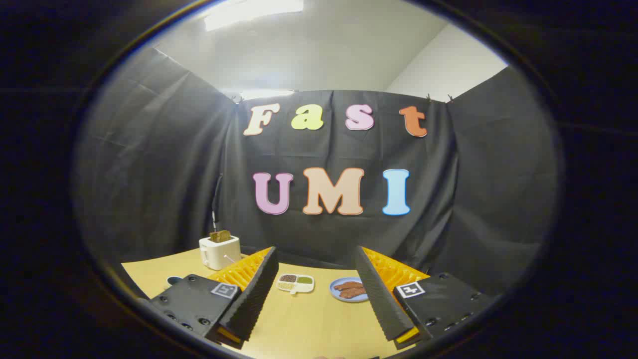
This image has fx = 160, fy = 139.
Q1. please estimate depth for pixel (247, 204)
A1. 1042 mm

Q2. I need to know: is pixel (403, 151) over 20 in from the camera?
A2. Yes

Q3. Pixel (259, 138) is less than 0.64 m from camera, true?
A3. No

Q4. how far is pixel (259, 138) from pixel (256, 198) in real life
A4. 503 mm

